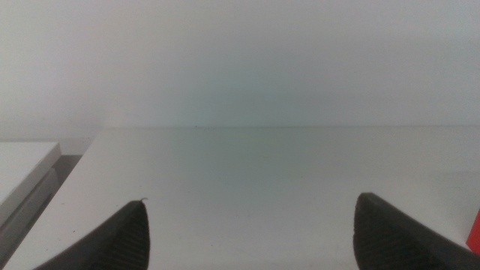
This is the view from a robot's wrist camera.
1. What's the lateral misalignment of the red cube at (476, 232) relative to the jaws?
244 millimeters to the right
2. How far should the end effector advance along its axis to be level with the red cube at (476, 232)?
195 millimeters
